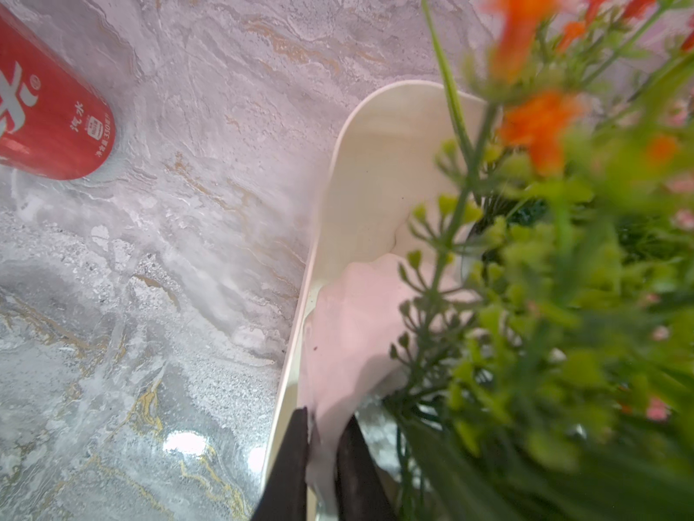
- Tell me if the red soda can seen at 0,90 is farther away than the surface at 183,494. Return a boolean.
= false
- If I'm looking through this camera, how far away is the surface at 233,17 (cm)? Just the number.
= 20.4
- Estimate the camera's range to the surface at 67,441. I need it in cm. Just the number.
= 19.0
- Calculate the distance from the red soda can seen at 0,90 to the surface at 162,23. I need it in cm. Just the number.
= 12.9
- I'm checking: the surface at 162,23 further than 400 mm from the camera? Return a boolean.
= false
